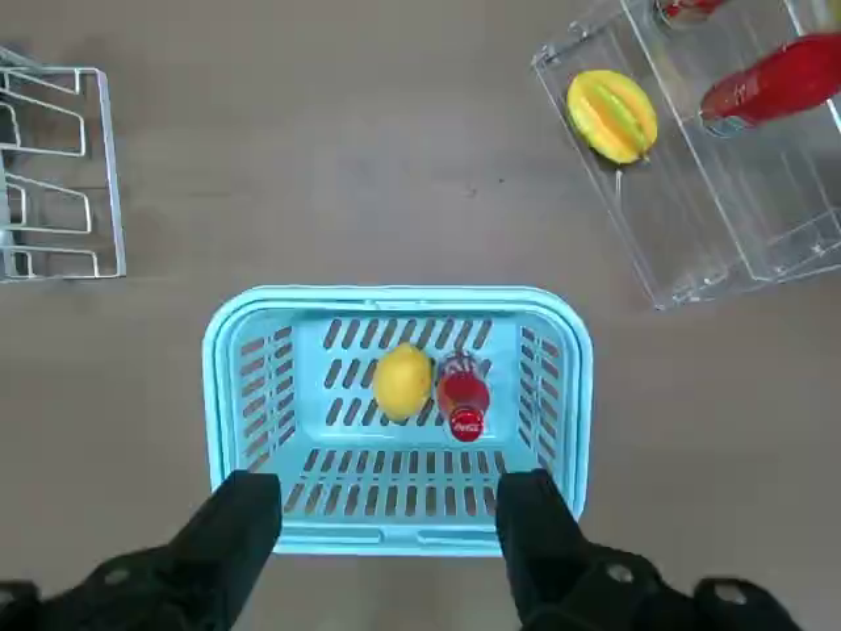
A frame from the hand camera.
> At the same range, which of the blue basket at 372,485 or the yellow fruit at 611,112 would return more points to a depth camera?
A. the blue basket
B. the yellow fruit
A
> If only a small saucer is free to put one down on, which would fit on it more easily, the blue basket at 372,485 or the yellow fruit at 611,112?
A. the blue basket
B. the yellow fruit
B
